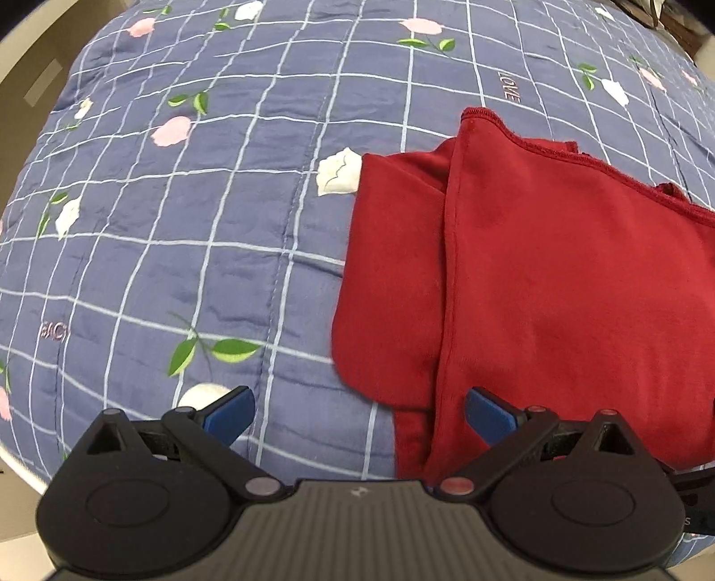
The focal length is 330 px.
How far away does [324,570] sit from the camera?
1.54 inches

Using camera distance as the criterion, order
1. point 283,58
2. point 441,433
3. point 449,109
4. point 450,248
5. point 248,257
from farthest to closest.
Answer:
point 283,58 → point 449,109 → point 248,257 → point 450,248 → point 441,433

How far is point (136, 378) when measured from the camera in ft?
0.667

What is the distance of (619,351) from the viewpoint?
0.544ft

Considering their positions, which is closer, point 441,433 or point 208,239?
point 441,433

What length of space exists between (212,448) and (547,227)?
0.230m

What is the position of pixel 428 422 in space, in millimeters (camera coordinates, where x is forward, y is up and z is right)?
(180, -64, 39)

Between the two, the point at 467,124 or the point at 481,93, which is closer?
the point at 467,124

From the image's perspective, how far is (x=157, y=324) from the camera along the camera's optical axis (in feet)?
0.701

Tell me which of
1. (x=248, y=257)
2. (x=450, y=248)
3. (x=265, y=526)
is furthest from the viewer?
(x=248, y=257)

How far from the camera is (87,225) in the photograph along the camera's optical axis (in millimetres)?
241

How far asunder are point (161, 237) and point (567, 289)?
0.992 ft

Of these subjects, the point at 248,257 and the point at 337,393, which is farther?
the point at 248,257

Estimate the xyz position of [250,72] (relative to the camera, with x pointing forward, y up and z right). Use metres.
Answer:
(0.274, 0.255, -0.119)

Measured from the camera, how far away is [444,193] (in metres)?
0.207

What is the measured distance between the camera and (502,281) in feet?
0.612

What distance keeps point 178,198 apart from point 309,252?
5.28 inches

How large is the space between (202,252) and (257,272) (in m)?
0.050

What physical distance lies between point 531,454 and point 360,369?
122 millimetres

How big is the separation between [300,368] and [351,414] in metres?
0.043

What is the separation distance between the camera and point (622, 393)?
0.529 ft

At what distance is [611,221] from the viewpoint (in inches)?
7.81

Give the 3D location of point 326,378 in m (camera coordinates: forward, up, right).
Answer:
(0.204, -0.042, -0.021)
